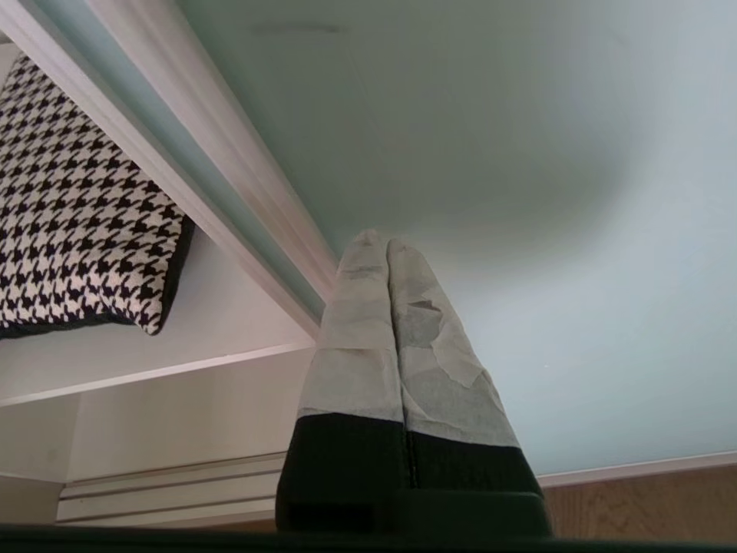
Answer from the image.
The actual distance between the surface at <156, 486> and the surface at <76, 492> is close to 7.3 inches.
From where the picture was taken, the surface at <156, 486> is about 36.1 inches away.
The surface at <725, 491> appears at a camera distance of 31.0 inches.
